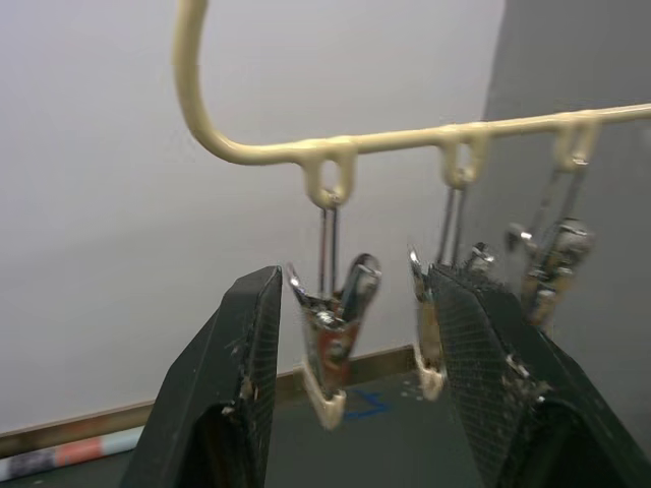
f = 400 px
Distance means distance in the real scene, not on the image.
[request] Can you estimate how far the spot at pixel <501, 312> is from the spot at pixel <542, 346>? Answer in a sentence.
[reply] Measured in 3D, the distance from the spot at pixel <542, 346> to the spot at pixel <501, 312> is 0.9 cm.
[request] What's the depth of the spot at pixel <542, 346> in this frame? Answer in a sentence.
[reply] Seen from the camera, the spot at pixel <542, 346> lies at a depth of 6.5 cm.
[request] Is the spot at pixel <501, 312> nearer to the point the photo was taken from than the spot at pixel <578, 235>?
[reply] yes
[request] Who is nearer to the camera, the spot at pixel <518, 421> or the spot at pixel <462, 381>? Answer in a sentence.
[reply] Of the spot at pixel <518, 421> and the spot at pixel <462, 381>, nearest the camera position is the spot at pixel <518, 421>.
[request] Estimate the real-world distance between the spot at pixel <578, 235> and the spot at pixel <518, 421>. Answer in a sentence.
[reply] Measured point to point, the spot at pixel <578, 235> and the spot at pixel <518, 421> are 8.8 cm apart.
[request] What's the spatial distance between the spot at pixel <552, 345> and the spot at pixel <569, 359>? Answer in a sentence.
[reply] The spot at pixel <552, 345> and the spot at pixel <569, 359> are 0.3 cm apart.
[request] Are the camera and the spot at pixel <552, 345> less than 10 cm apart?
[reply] yes
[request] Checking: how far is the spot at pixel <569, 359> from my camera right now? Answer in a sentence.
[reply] The estimated depth of the spot at pixel <569, 359> from the camera is 6.5 cm.
